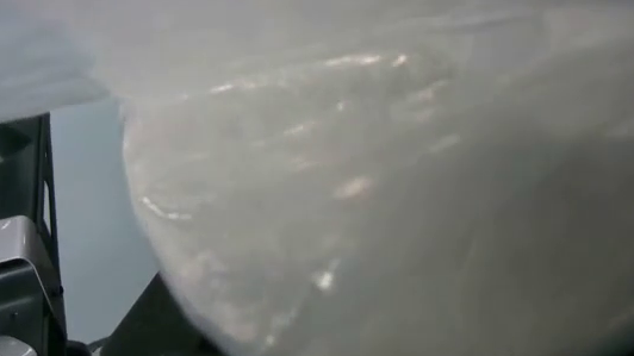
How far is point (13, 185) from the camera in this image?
1.403 ft

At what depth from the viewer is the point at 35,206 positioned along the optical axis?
423mm

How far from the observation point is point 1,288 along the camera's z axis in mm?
373

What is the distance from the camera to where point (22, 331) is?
36.3cm
